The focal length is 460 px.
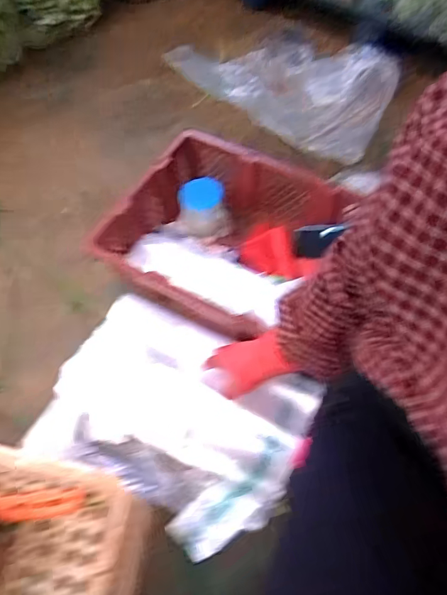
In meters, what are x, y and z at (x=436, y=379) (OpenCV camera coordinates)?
(0.134, 0.052, 0.289)

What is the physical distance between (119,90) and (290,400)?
947 mm

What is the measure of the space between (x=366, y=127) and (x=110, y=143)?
602 mm

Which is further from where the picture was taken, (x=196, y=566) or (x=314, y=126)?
(x=314, y=126)

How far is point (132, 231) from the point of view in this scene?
0.859 metres

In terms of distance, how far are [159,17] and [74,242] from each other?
0.773 metres

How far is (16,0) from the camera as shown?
110.0 cm

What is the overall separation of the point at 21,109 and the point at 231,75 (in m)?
0.535

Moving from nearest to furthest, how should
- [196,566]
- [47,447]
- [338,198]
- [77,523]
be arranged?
1. [77,523]
2. [196,566]
3. [47,447]
4. [338,198]

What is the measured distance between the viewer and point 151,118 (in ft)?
3.716

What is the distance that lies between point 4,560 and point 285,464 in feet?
1.243

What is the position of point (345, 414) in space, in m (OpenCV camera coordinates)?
(0.188, 0.181, 0.706)

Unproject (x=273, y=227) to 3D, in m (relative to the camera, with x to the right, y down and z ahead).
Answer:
(0.098, -0.137, 0.896)

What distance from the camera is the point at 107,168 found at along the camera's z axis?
3.413 feet

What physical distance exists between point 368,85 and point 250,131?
29.1cm

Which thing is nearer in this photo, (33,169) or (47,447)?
(47,447)

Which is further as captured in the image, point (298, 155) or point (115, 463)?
point (298, 155)

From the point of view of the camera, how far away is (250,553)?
25.12 inches

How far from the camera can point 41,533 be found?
20.18 inches

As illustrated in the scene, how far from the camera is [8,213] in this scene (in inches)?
37.13

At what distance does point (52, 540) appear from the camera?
51.0 cm

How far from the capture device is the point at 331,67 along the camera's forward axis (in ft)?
3.579

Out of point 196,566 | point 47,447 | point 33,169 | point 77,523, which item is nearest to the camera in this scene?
point 77,523
